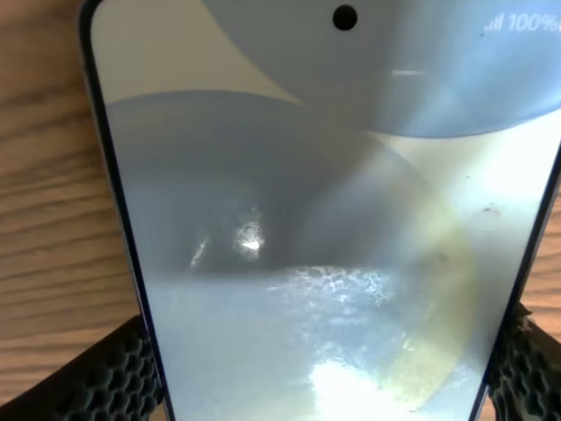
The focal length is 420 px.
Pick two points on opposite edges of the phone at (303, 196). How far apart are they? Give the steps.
Real size ≈ 7.8 cm
Endpoints: (115, 196), (553, 196)
Size in the image = 553 - 115 = 438 px
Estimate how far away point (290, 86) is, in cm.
6.4
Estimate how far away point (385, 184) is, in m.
0.072
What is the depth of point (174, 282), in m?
0.080
